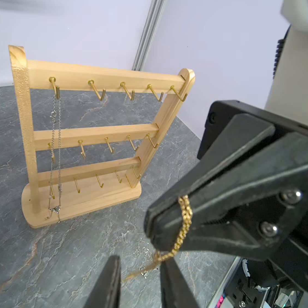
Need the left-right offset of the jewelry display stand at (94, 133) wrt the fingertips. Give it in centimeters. Left: 6.4 cm
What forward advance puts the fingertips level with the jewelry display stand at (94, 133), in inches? Around 7.9 in
